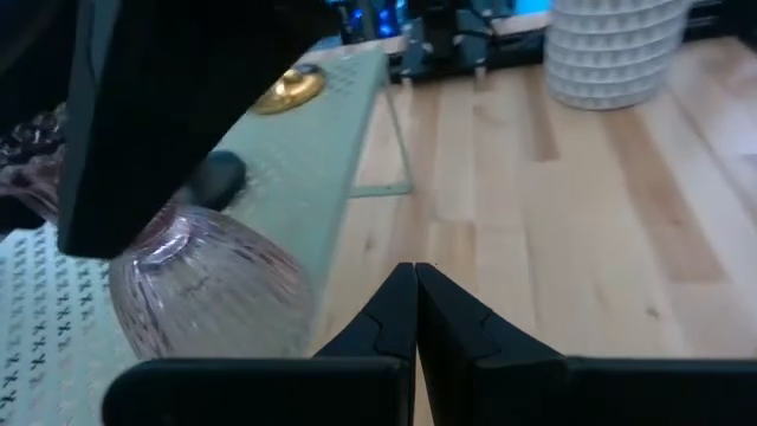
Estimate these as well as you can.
> How far do the arm's fingertips sit from the shiny gold holder @ (301, 83)? Use a full sentence.
Right now, the shiny gold holder @ (301, 83) is 22.9 centimeters from the gripper tips.
> Right or left: which way to slide the gripper toward the white patterned pot @ (613, 37)? Use a full sentence.
The white patterned pot @ (613, 37) is positioned to the gripper's right.
> Up or down, and how much, to bring the fingers in line with the white patterned pot @ (613, 37) in the wrist camera picture? Use a full sentence.
On the wrist cam picture, the white patterned pot @ (613, 37) is away from where the fingers aim, vertically, by 9.6 centimeters up.
> How far forward of the tool tip is the white patterned pot @ (613, 37), along the tool axis? Use a full sentence.
Along where the gripper points, the separation between its tips and the white patterned pot @ (613, 37) is 32.5 centimeters.
